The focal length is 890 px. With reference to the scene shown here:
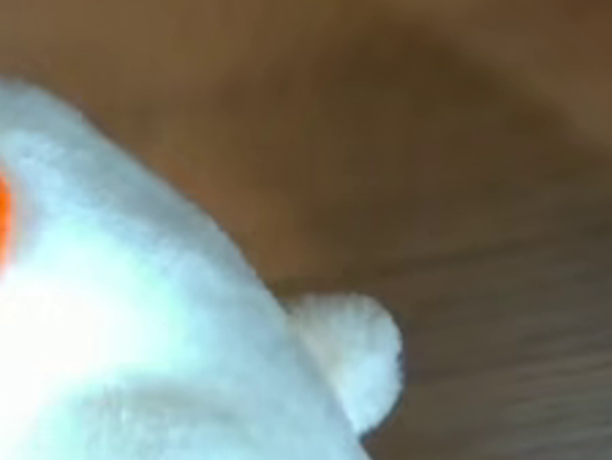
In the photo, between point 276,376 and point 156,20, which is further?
point 156,20

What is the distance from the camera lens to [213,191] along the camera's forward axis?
0.703ft

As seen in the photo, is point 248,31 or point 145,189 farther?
point 248,31

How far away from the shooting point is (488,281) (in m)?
0.22

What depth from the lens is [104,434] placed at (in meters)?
0.09

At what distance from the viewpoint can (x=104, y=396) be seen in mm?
90

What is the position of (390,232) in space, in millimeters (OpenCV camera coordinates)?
(19, 1, 219)

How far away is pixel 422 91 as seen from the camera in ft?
0.71

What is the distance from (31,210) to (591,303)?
163 millimetres

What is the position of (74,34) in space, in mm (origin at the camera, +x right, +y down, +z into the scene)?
(-56, -47, 208)

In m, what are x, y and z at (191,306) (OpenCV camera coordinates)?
(-0.013, 0.009, 0.099)

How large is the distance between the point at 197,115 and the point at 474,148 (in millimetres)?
66

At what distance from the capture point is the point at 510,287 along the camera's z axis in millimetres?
223

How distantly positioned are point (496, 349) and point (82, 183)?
0.15 meters

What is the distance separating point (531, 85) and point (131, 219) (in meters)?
0.14

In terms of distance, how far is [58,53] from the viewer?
208 mm

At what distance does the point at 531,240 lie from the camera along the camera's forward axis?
0.731 ft

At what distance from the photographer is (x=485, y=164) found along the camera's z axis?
22.0cm

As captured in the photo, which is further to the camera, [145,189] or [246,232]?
[246,232]

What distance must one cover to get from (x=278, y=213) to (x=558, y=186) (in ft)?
0.22

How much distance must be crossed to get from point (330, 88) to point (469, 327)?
6.7 centimetres
